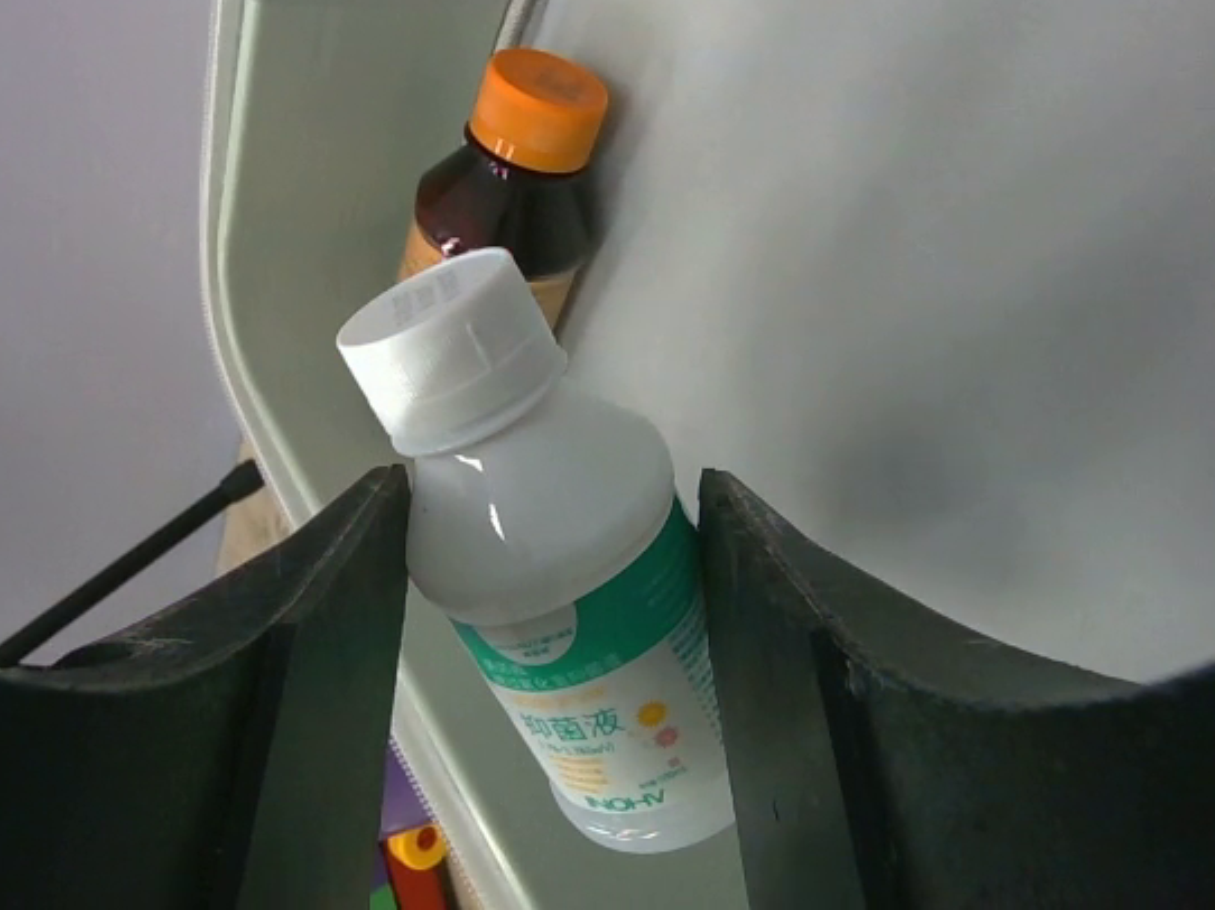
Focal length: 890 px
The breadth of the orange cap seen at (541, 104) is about 2.8 cm.
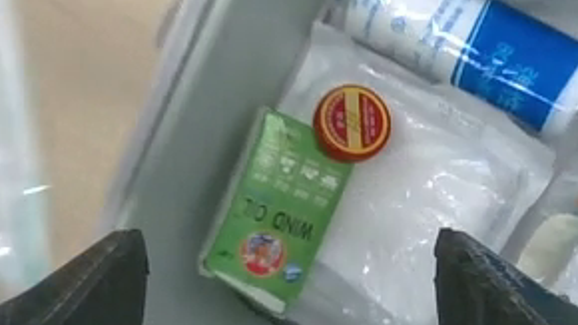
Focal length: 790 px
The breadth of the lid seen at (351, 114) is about 2.5 cm.
